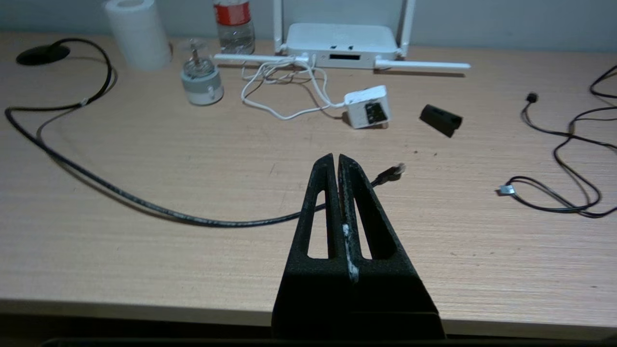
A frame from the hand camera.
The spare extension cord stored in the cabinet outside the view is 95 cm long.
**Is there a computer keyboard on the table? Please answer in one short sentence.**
No, there is no computer keyboard on the table.

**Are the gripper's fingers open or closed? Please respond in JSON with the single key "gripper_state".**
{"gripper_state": "closed"}

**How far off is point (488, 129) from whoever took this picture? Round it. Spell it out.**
forty-six centimetres

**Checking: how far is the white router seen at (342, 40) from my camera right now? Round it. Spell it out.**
fifty-eight centimetres

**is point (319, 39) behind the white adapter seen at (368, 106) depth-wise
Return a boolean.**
true

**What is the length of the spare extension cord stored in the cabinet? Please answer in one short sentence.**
The spare extension cord is 95 cm long.

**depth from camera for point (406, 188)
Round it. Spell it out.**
thirty-seven centimetres

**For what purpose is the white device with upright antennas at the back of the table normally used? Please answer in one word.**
Networking

